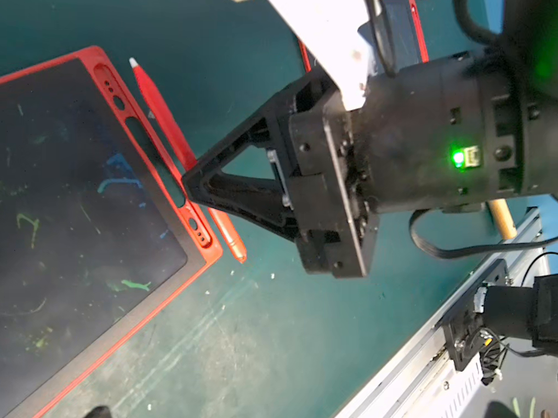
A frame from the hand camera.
Should the end effector go left or right so it's aligned with the red stylus at 146,85? Tell me briefly.
Horizontally, the red stylus at 146,85 is offset from the gripper to the left.

Would the hand remain short of the red stylus at 146,85 following a 4in forward move along its axis?
yep

